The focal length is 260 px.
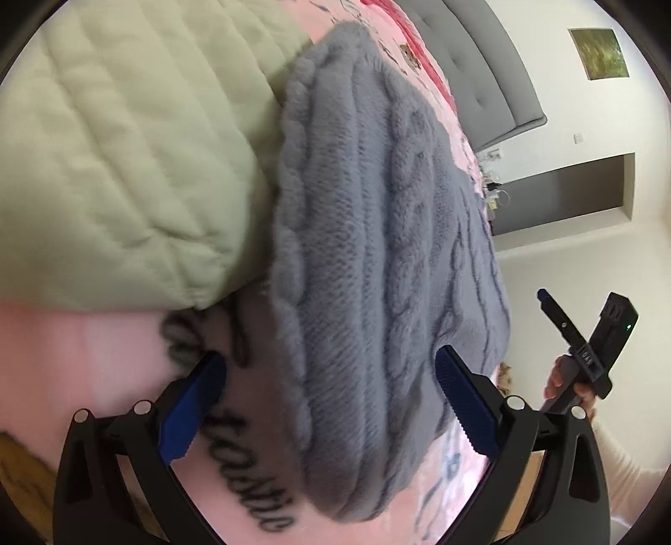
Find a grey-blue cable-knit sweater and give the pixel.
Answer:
(378, 260)

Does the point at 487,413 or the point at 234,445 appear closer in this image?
the point at 487,413

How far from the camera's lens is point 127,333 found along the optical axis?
0.237ft

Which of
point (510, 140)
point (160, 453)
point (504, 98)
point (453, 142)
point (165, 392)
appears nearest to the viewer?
point (160, 453)

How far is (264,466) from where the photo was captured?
0.325 ft

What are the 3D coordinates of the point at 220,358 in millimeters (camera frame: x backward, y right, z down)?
(-96, -46, 32)

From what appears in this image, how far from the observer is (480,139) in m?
1.287

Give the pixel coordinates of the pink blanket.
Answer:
(109, 356)

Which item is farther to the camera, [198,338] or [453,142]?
[453,142]

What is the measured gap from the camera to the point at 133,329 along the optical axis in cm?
7.4

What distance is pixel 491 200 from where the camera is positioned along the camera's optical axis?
1561 millimetres

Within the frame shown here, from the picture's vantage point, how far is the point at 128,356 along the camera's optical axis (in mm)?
71

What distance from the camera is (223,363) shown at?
9.8 cm

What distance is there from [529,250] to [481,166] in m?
1.209

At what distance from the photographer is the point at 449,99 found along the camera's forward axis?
2.955 feet

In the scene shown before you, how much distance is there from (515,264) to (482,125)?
165.3cm

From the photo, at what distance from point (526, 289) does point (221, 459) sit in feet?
9.060

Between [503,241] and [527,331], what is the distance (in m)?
1.115

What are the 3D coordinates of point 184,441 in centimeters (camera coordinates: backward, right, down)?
(-6.3, -5.0, 5.3)
